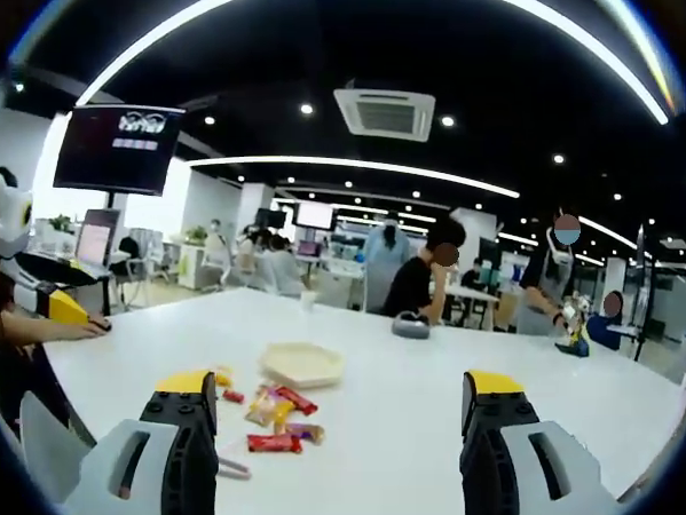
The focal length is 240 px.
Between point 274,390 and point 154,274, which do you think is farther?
point 154,274

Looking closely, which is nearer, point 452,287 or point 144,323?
point 144,323

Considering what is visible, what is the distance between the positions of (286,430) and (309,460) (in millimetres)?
66

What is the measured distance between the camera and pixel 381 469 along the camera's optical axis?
0.845 ft

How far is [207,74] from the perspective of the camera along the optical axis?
6.394 feet

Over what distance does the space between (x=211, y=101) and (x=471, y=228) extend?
19.343 feet

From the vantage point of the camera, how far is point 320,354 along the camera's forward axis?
64.0 cm

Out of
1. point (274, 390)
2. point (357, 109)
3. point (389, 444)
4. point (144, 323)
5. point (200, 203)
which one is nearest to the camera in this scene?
point (389, 444)

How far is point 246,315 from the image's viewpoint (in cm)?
89.0

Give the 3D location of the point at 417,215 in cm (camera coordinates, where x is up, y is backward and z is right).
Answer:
(97.7, -541.0, 173.1)

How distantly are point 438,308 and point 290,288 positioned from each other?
1.536m

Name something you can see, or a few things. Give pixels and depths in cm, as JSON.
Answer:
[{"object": "snacks", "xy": [276, 412], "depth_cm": 35.3}]

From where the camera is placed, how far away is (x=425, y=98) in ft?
5.775

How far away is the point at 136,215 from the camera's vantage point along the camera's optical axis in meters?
3.531

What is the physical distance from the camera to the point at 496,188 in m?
3.597

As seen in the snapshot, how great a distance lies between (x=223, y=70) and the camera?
75.17 inches

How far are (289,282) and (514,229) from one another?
228.88 inches

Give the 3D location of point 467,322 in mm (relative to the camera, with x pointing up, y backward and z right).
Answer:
(-1183, -3949, 2310)
